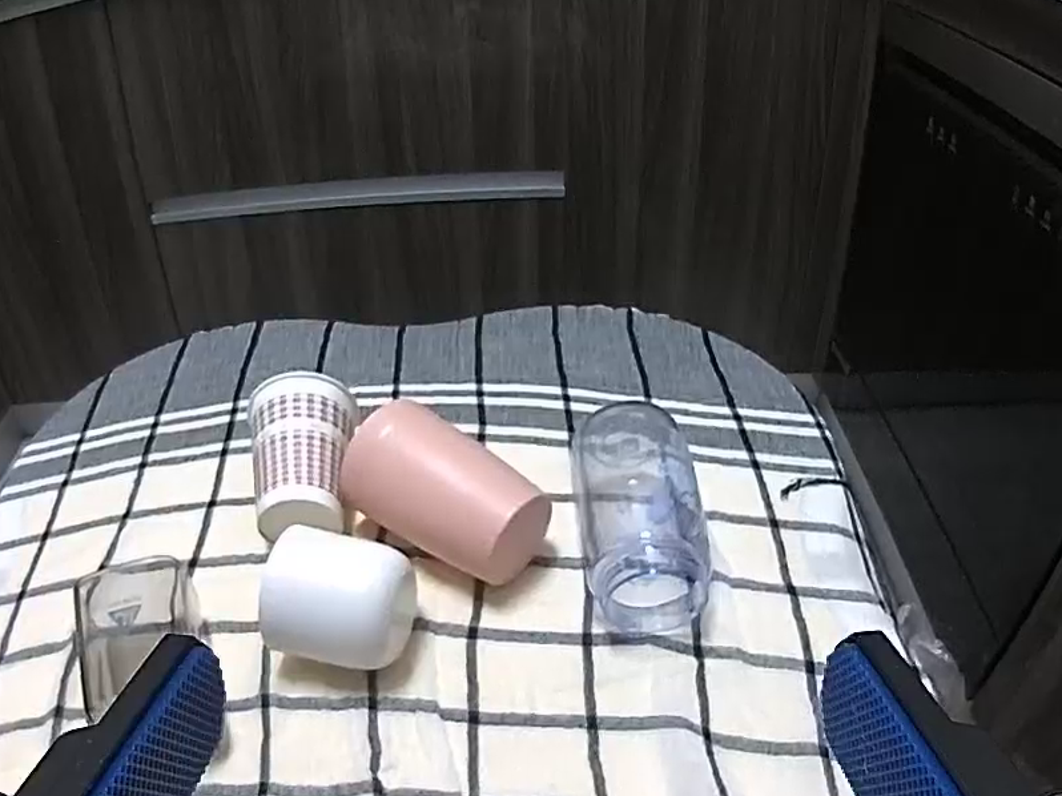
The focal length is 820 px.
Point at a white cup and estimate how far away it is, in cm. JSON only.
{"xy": [338, 599], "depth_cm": 37.8}
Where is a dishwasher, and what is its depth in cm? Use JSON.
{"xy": [1017, 250], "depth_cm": 65.3}
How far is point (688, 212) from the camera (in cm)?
108.6
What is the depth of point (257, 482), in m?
0.464
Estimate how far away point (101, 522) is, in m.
0.494
